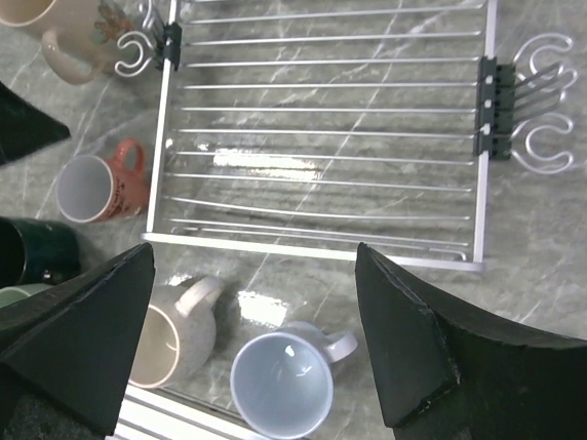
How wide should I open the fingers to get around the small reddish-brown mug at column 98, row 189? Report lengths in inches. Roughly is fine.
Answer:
3in
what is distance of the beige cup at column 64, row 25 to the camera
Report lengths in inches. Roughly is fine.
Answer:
15in
